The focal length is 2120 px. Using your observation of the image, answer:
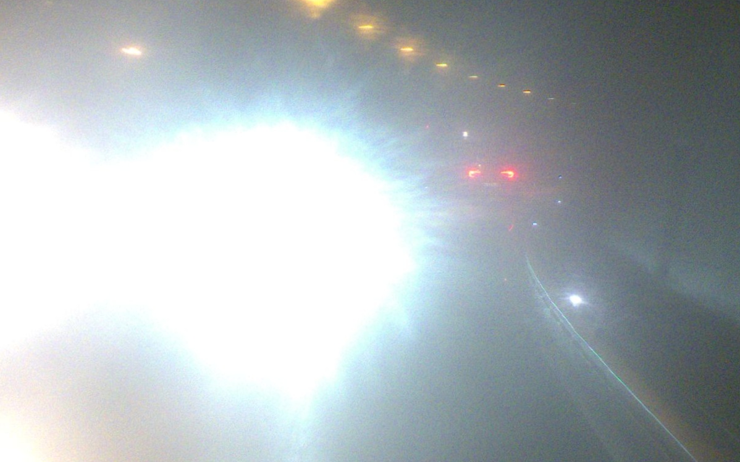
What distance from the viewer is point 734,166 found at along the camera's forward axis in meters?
20.4

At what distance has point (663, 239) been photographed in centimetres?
2622

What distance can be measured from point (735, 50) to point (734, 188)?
4.27ft

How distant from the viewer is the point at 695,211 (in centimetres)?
2409

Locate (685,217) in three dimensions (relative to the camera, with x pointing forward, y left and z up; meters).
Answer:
(24.00, -3.59, 0.16)

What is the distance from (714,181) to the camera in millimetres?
21725

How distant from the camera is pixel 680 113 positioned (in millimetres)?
25983

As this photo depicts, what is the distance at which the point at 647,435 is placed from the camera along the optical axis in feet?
39.7

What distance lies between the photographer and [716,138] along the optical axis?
2195cm

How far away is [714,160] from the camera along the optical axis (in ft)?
71.8

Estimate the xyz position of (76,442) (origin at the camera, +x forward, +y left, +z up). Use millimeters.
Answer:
(17981, 2488, -1783)

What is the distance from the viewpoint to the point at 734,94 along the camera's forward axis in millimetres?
20227

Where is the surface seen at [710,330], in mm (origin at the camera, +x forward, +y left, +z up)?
(18062, -2903, -845)
